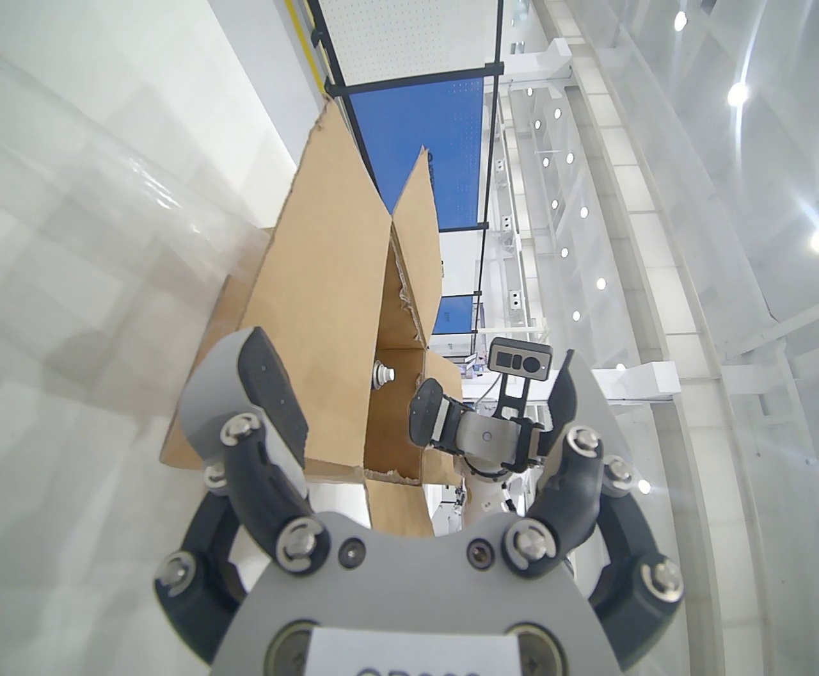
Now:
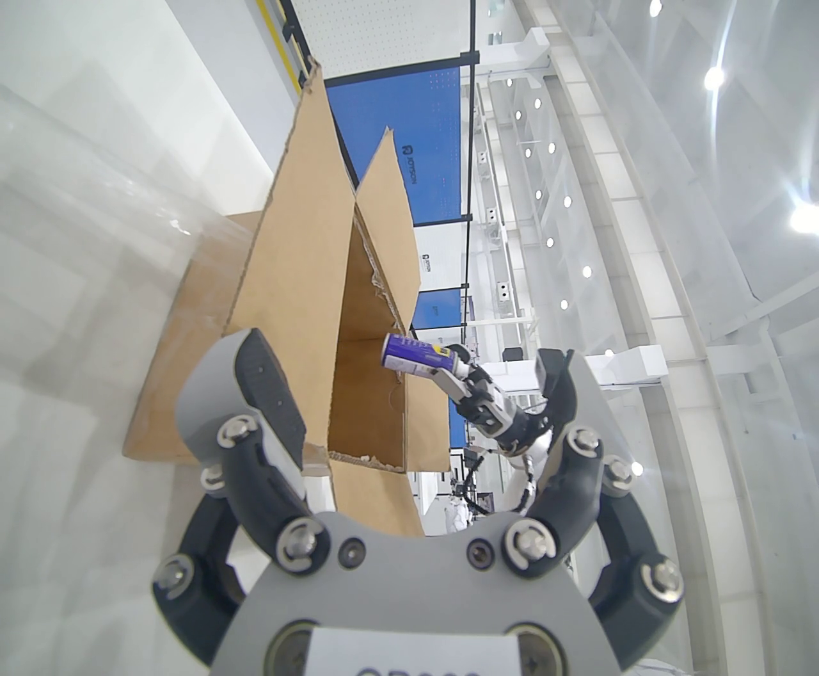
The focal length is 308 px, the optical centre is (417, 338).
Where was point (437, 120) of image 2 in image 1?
[458, 129]
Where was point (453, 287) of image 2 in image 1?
[466, 294]
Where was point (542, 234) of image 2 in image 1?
[556, 244]
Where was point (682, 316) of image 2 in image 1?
[697, 333]
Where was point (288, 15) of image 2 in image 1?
[317, 21]
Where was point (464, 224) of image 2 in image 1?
[480, 232]
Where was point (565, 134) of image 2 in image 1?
[585, 145]
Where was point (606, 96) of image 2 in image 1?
[627, 109]
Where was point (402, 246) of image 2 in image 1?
[428, 260]
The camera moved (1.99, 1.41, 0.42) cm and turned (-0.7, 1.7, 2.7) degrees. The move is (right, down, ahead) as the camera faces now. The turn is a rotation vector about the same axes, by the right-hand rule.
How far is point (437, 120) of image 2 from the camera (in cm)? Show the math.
Same point in image 1: (458, 129)
Lens distortion: small
With the camera's turn undone = (458, 129) rotated by (0.7, -1.7, -2.7) degrees = (439, 123)
Parallax in y = 123 - 120 = 3 px, too small to triangulate
Depth by eye ≈ 227.2 cm
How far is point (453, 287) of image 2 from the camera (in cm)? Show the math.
Same point in image 1: (466, 294)
Lens distortion: small
With the camera's turn undone = (466, 294) rotated by (0.7, -1.7, -2.7) degrees = (455, 288)
Parallax in x = 455 - 453 = 2 px, too small to triangulate
Depth by eye ≈ 442.9 cm
